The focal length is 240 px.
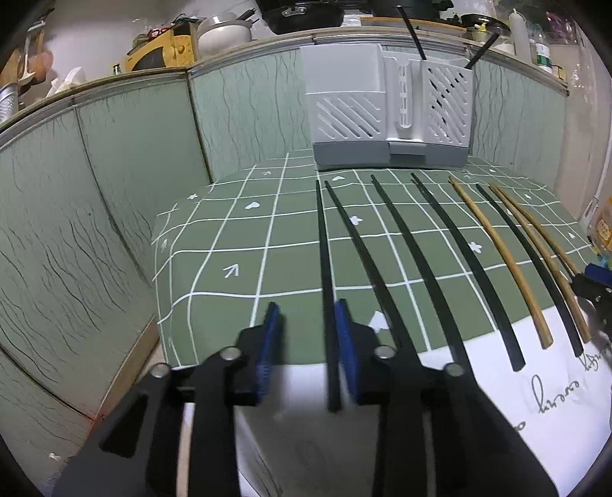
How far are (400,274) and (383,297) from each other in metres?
0.024

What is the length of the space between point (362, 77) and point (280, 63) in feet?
1.505

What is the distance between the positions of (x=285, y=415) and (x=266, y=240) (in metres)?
0.136

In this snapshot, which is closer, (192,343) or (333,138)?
(192,343)

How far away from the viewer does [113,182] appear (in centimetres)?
42.9

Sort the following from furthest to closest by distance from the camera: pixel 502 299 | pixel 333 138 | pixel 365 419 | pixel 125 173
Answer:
pixel 125 173
pixel 333 138
pixel 502 299
pixel 365 419

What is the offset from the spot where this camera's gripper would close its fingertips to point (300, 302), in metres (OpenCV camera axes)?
(-0.003, -0.005, 0.009)

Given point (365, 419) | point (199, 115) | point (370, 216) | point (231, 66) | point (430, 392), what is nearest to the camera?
point (430, 392)

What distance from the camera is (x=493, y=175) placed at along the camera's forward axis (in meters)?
0.286

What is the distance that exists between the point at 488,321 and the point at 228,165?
86.3 cm

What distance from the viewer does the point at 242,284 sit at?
0.155 metres

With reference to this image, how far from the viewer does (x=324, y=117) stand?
26.9 cm

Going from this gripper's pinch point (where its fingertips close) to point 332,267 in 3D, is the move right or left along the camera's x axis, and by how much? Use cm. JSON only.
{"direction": "right", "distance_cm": 1.9}

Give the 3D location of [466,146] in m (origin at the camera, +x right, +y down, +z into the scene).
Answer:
(0.239, -0.159, 0.262)

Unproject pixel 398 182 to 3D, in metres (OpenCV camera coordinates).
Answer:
(0.111, -0.084, 0.257)

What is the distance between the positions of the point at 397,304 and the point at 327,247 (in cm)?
7.1

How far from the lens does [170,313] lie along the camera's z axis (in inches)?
6.75

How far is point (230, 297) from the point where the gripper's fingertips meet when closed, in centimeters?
5.2

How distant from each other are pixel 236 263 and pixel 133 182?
565 mm

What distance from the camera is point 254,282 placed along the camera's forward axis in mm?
156

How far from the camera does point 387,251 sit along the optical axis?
166mm

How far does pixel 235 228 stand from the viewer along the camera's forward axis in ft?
0.697

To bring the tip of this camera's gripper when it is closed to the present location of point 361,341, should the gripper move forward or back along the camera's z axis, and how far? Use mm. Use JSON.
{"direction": "back", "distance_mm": 46}

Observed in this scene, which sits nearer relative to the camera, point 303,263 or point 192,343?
point 192,343

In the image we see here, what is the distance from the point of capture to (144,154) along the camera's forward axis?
1.679ft

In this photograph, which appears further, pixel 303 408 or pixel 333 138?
pixel 333 138

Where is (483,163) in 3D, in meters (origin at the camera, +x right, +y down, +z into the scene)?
(0.341, -0.173, 0.331)
